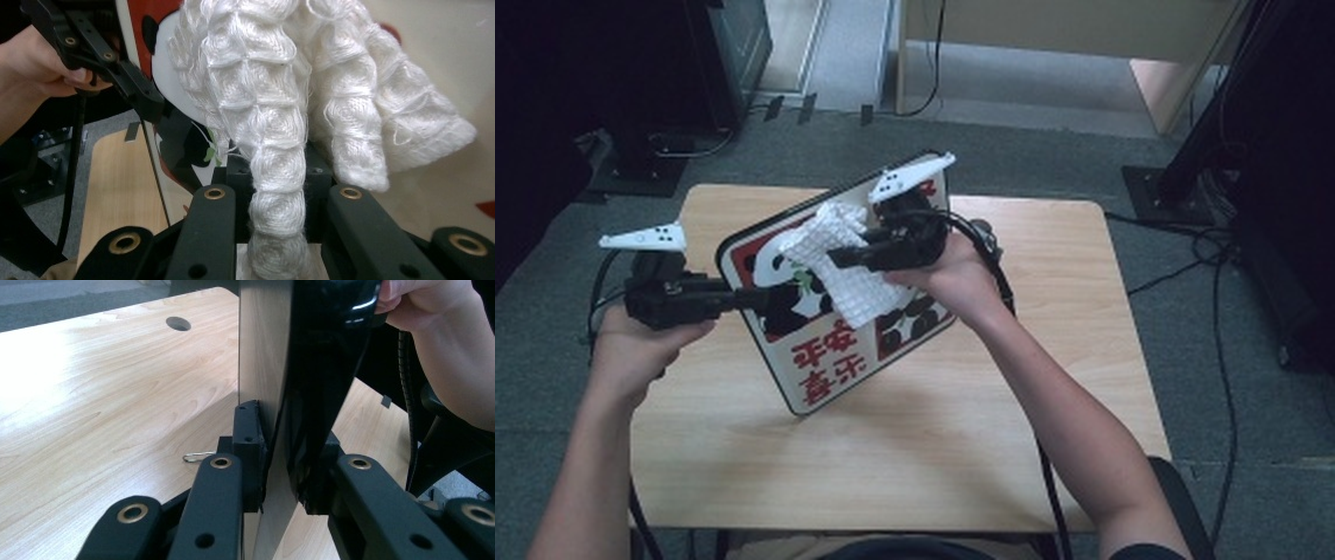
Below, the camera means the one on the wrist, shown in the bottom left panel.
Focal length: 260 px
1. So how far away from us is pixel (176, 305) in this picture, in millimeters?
553
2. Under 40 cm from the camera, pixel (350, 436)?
No.
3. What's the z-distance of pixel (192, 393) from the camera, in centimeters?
40.3
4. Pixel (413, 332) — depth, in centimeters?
26.7
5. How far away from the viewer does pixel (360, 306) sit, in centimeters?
4.8
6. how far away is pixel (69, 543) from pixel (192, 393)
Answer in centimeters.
24.2
